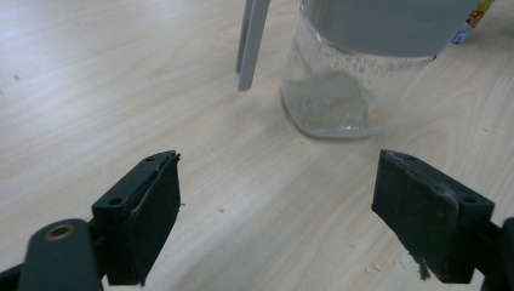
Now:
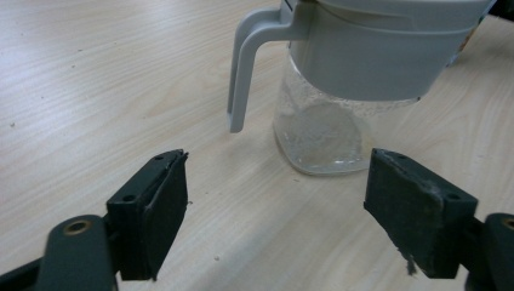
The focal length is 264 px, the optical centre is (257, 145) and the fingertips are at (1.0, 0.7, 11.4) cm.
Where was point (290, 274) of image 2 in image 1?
[293, 228]
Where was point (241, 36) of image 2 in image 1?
out of view
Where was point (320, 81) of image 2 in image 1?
[334, 32]
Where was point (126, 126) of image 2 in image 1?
[132, 84]
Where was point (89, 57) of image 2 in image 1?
[93, 16]
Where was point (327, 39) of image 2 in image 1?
out of view
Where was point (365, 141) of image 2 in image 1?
[372, 109]
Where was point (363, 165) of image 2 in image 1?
[368, 131]
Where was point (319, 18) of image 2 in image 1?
out of view
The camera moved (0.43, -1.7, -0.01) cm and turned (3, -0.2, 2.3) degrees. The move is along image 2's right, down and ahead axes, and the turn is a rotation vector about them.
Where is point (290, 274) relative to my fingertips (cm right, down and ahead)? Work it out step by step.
In image 1: (293, 228)
Lens distortion: small
Without the rotation = (293, 228) rotated by (-3, 0.2, -2.3) degrees = (298, 242)
Shift in y = 242 − 274 = -32 px
Pixels from centre = 242 − 145 = 97 px
Depth = (focal length × move down − pixels from centre × move ahead) ÷ shift = (264 × (-1.7) − 97 × (-0.01)) ÷ (-32) = (-448.8 − (-0.97)) ÷ (-32) = -447.83 ÷ (-32) = 14.0 cm
Right of the camera = (x − centre x) × depth ÷ focal length = (290 − 257) × 14.0 ÷ 264 = 1.8 cm
Down from the camera = (y − centre y) × depth ÷ focal length = (274 − 145) × 14.0 ÷ 264 = 6.8 cm
Offset = (right, down, depth) − fingertips = (1.8, 6.8, 14.0) − (1.0, 0.7, 11.4) = (0.8, 6.1, 2.6) cm
Is that point where the fingertips would close? no
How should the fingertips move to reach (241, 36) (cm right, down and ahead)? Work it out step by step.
In image 1: out of view, so can't triangulate
Estimated depth ≈ 14.1 cm
Right of the camera = (x − centre x) × depth ÷ focal length = (241 − 257) × 14.1 ÷ 264 = -0.9 cm
Down from the camera = (y − centre y) × depth ÷ focal length = (36 − 145) × 14.1 ÷ 264 = -5.8 cm
Offset = (right, down, depth) − fingertips = (-0.9, -5.8, 14.1) − (1.0, 0.7, 11.4) = (-1.9, -6.5, 2.7) cm
Is that point where the fingertips would close? no
